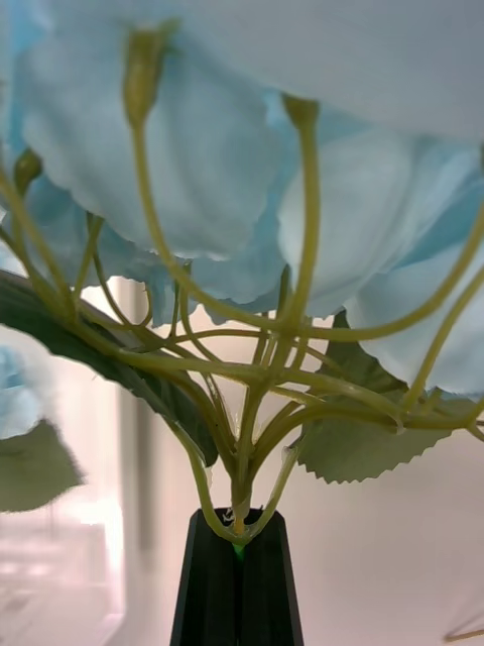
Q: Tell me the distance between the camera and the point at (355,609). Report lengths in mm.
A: 303
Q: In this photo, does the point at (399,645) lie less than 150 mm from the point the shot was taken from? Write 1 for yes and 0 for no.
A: 0
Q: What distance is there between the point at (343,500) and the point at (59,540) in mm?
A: 229
